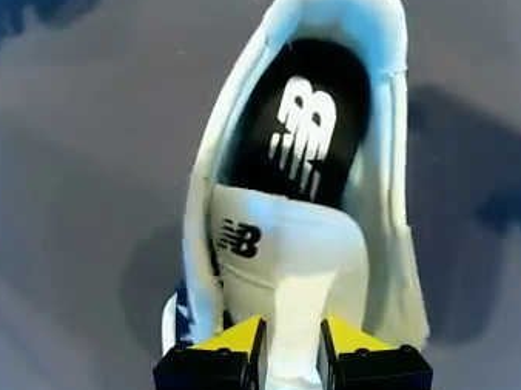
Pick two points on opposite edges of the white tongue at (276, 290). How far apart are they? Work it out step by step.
Real size ≈ 4.8 cm
Opposite edges: (224, 290), (366, 290)
Size in the image = 366 - 224 = 142 px
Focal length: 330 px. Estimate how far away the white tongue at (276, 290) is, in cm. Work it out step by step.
Distance from the camera = focal length · real size / size in the image = 330 · 4.8 / 142 = 11.2 cm
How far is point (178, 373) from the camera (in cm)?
6.7
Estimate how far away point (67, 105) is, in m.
0.18
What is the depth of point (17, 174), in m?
0.17
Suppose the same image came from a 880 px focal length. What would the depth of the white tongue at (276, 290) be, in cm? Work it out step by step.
Distance from the camera = focal length · real size / size in the image = 880 · 4.8 / 142 = 29.7 cm
